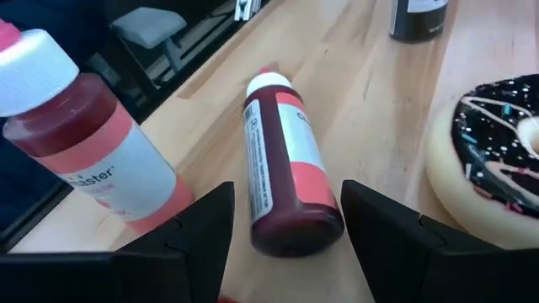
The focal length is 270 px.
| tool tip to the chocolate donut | 7.4 centimetres |
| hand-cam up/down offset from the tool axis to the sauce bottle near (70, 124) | up: 3.3 centimetres |
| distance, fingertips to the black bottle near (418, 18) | 14.9 centimetres |
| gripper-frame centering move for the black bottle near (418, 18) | right: 8.5 centimetres / up: 7.4 centimetres |
